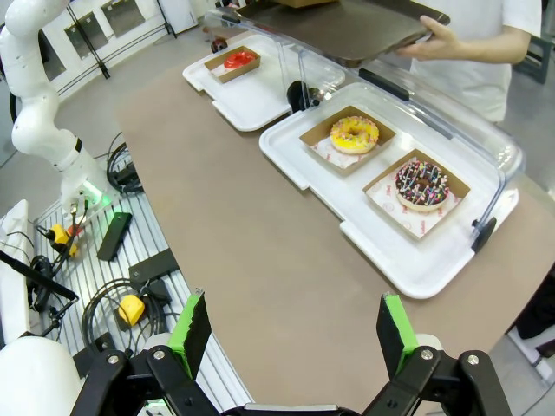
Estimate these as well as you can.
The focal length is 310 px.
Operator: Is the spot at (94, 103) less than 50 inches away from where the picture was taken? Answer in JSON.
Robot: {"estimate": false}
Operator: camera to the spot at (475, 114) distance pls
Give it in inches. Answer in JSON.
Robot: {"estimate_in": 13.8}
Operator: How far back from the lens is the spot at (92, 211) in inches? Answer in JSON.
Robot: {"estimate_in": 34.0}
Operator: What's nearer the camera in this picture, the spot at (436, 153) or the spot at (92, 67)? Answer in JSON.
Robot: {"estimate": "spot at (436, 153)"}
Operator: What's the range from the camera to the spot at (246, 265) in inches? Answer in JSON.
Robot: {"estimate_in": 20.1}
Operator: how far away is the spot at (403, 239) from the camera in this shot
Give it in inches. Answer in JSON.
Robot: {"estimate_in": 18.4}
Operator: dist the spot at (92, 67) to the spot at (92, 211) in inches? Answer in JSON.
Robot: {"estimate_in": 149.2}
